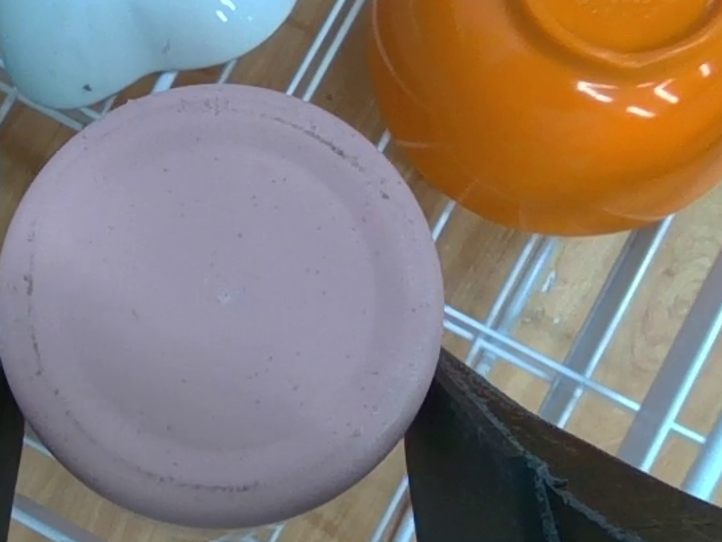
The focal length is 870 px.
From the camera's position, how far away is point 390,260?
12.7 cm

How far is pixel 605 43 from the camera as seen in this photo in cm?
21.7

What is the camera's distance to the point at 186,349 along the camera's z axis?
12.0 centimetres

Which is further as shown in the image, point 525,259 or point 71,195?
point 525,259

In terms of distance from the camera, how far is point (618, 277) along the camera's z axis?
10.70 inches

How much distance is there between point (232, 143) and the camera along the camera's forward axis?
4.91 inches

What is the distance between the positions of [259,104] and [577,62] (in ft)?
0.372

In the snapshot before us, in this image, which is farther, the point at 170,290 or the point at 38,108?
the point at 38,108

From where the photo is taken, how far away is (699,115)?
227 millimetres

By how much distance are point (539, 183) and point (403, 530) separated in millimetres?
133

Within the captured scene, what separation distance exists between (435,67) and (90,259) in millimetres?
139

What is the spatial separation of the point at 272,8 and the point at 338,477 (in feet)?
0.417

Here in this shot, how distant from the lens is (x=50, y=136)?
0.294 meters

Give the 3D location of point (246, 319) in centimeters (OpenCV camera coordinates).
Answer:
(-1.7, 0.7, 12.2)

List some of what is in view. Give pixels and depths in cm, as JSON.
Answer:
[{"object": "upturned pink cup", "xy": [219, 299], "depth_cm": 12.2}, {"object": "orange bowl", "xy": [583, 10], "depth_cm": 21.7}]

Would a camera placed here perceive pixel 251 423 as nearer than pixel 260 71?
Yes

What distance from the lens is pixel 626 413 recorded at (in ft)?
1.048

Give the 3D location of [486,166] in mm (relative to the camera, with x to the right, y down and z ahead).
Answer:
(32, -28, 240)
